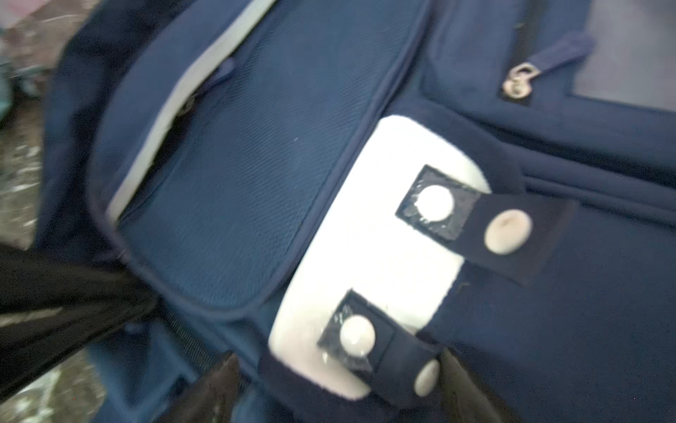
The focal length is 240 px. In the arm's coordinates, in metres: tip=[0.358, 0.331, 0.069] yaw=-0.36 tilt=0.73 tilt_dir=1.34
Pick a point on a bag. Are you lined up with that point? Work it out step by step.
Bag: at (264, 212)
Where the gripper would land if lowered straight down: (332, 347)
Offset right in the image ≈ -0.033 m
Offset up in the image ≈ 0.053 m
Image right, in the arm's axes = (cos(yaw), sin(yaw)) = (cos(-0.36), sin(-0.36)) = (0.936, -0.352)
Image up, in the arm's axes = (-sin(yaw), cos(yaw)) = (0.352, 0.936)
Move = offset right * image right + offset up * image up = -0.033 * (0.936, -0.352) + 0.053 * (0.352, 0.936) = (-0.012, 0.061) m
Target = tip + move = (0.358, 0.331) + (-0.012, 0.061) = (0.346, 0.392) m
Distance to move = sqrt((-0.012)^2 + 0.061^2) = 0.062 m
Lined up (within 0.02 m)? 0.062 >= 0.02, so no
